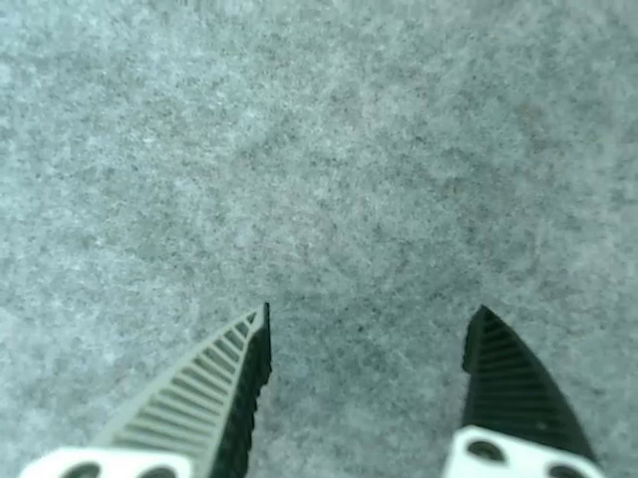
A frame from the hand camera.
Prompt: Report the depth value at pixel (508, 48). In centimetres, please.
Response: Approx. 14.4 centimetres.

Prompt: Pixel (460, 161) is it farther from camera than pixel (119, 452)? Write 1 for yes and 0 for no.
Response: 1

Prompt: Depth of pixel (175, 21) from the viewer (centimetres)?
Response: Approx. 13.2 centimetres.

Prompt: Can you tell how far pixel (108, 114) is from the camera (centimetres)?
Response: Approx. 13.1 centimetres.

